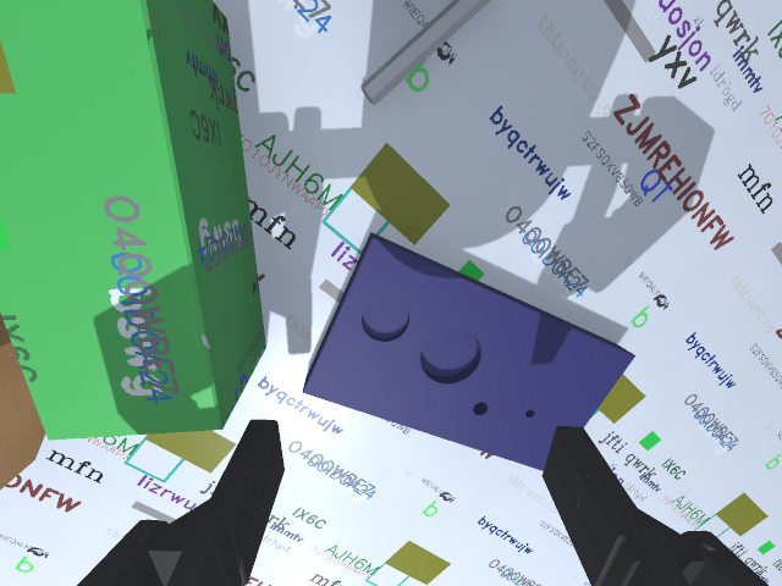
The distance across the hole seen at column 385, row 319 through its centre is 21 mm.
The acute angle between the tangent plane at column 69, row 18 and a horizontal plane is 0°.
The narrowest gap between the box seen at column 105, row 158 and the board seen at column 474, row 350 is 23 mm.
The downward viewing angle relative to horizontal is 71°.
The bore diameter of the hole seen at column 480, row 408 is 8 mm.
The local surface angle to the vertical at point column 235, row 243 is 0°.
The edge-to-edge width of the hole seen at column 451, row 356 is 29 mm.
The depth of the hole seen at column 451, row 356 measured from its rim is 6 mm.
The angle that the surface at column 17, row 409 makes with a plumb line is 0°.
